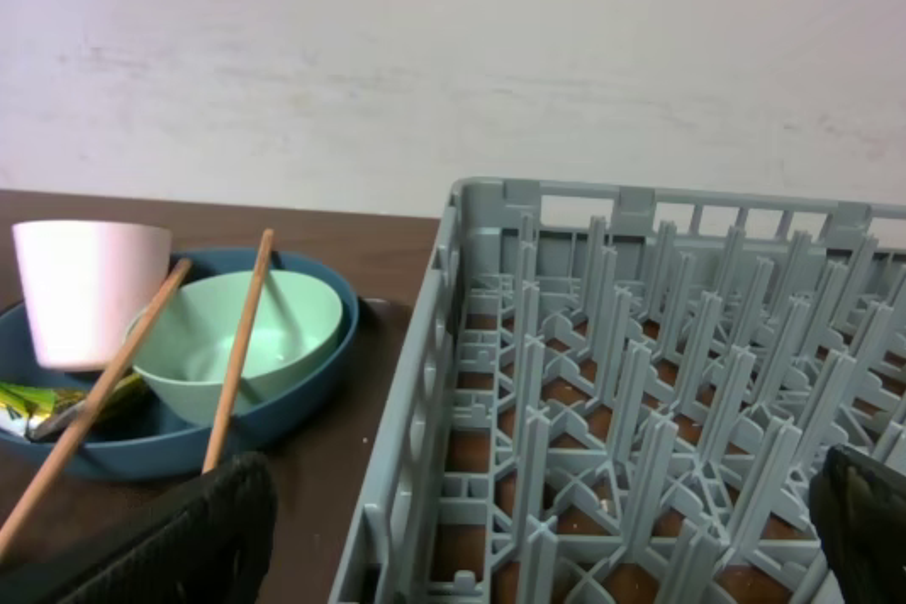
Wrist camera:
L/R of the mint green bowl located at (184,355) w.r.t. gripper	Left
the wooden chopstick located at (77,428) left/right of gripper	Left
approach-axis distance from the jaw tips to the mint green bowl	227 mm
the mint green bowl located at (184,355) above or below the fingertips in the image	Above
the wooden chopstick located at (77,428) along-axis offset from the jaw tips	123 mm
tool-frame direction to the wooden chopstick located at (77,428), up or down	Down
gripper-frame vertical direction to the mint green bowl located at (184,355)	Down
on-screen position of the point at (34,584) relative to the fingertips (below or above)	Below
